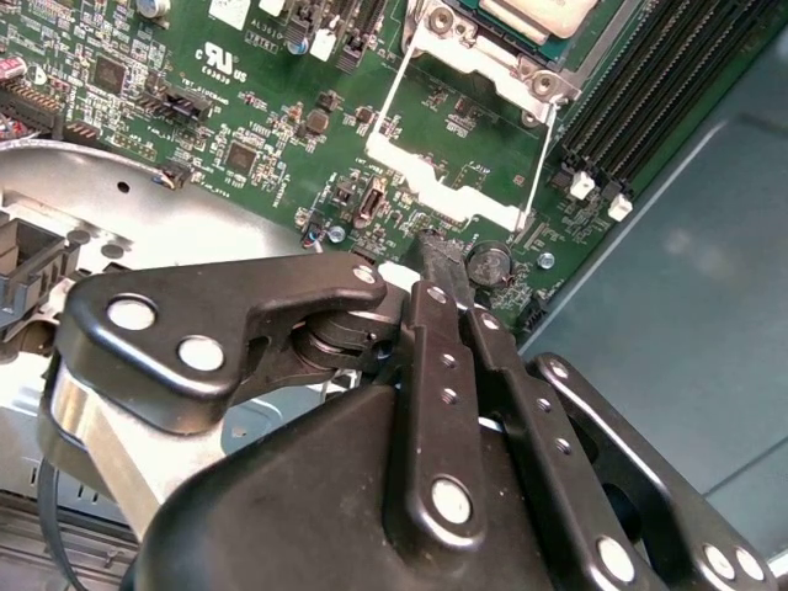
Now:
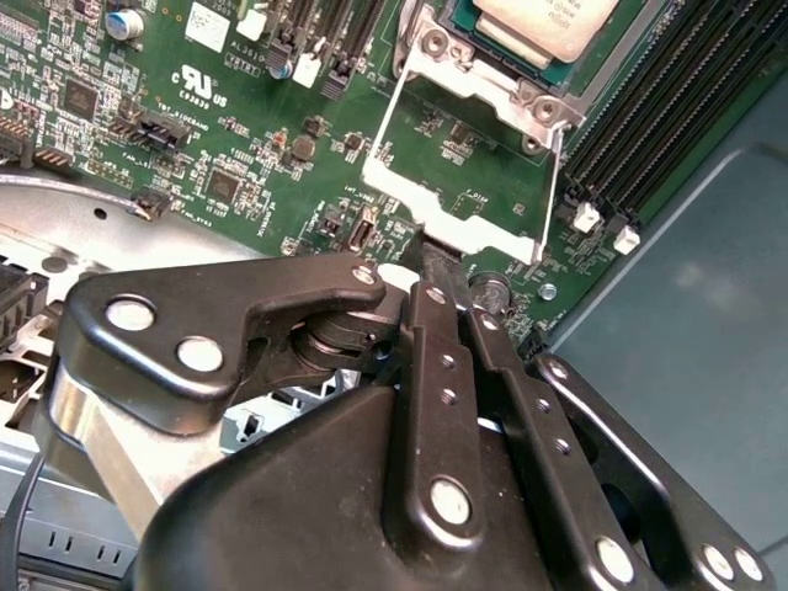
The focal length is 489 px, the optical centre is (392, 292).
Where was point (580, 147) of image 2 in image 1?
[576, 119]
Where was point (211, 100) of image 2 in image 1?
[231, 75]
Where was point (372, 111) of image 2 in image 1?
[381, 86]
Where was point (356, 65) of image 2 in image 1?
[367, 42]
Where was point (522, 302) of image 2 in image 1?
[522, 271]
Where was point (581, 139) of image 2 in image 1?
[578, 112]
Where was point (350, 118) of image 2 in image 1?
[361, 93]
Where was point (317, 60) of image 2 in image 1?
[332, 36]
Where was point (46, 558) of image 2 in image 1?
[74, 509]
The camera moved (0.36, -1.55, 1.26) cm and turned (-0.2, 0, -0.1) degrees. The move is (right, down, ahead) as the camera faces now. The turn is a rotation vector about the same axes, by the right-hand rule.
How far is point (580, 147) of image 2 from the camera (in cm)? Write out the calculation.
Match in image 1: (576, 119)
Lens distortion: small
Without the rotation = (576, 119) rotated by (0.2, 0, 0.1) degrees = (577, 117)
Disparity in y = 117 − 147 = -30 px
Pixels from centre = 117 − 292 = -175 px
Depth = (focal length × move down − pixels from centre × move ahead) ÷ disparity = (489 × (-1.55) − (-175) × 1.26) ÷ (-30) = (-757.95 − (-220.5)) ÷ (-30) = -537.45 ÷ (-30) = 17.9 cm
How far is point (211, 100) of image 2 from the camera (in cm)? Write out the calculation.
Match in image 1: (231, 75)
Lens distortion: small
Without the rotation = (231, 75) rotated by (0.2, 0, 0.1) degrees = (231, 73)
Disparity in y = 73 − 100 = -27 px
Pixels from centre = 73 − 292 = -219 px
Depth = (focal length × move down − pixels from centre × move ahead) ÷ disparity = (489 × (-1.55) − (-219) × 1.26) ÷ (-27) = (-757.95 − (-275.94)) ÷ (-27) = -482.01 ÷ (-27) = 17.9 cm
